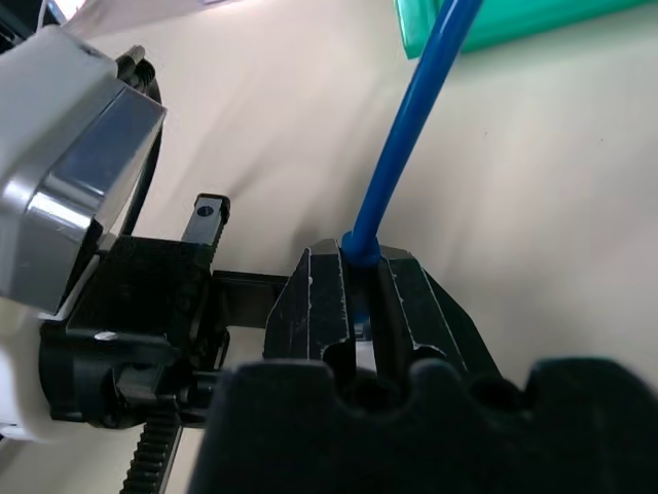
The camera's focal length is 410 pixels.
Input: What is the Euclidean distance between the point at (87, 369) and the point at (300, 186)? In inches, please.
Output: 4.8
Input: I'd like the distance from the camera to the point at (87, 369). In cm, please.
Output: 9.5
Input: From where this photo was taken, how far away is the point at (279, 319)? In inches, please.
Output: 3.1
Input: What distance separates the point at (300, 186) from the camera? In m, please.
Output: 0.193
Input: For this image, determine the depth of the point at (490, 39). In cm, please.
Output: 16.7
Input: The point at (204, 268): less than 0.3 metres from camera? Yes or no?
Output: yes
